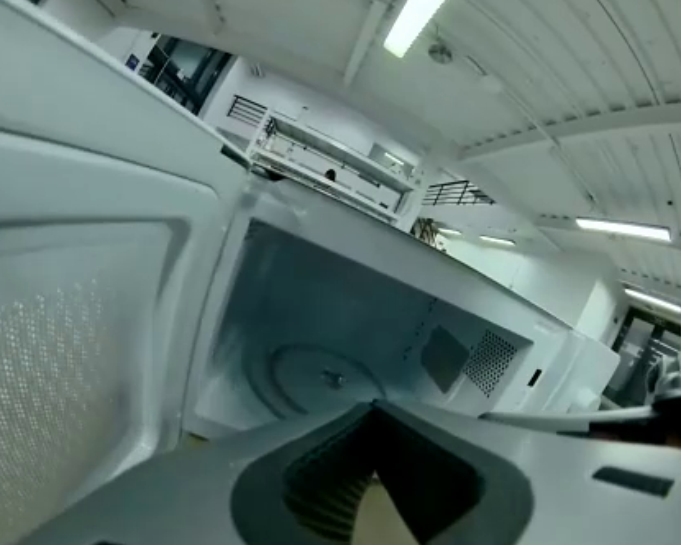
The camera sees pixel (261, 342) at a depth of 342 millimetres.
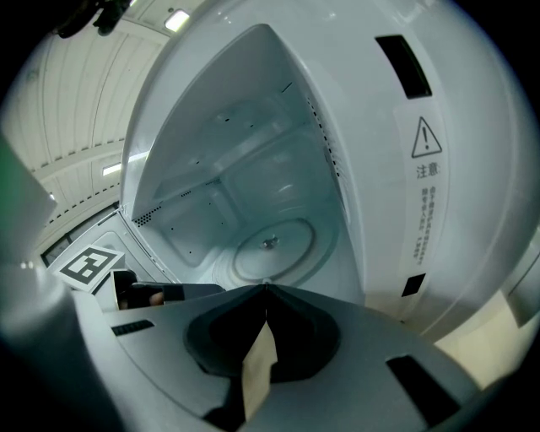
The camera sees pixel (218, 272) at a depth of 243 millimetres.
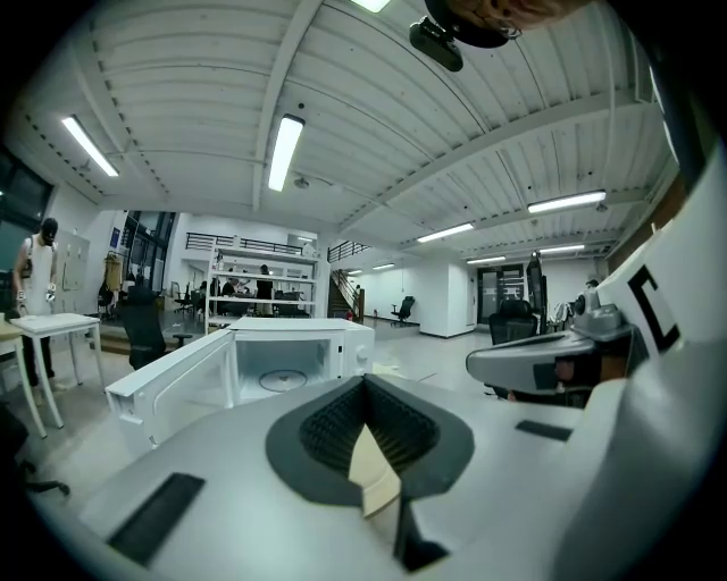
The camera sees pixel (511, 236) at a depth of 3479 millimetres.
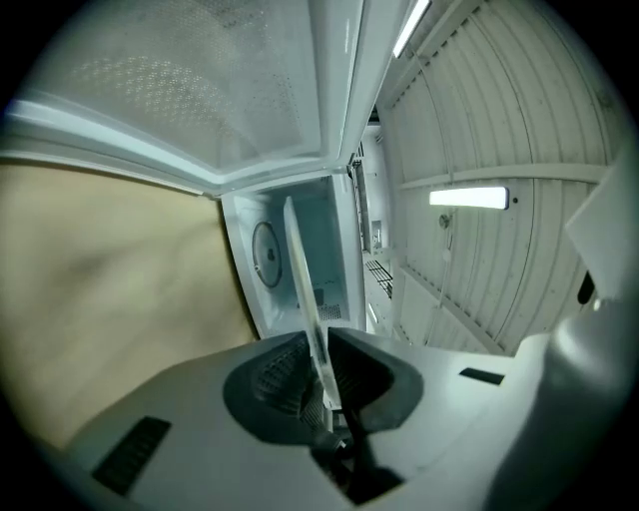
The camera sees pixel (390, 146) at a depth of 2656 millimetres.
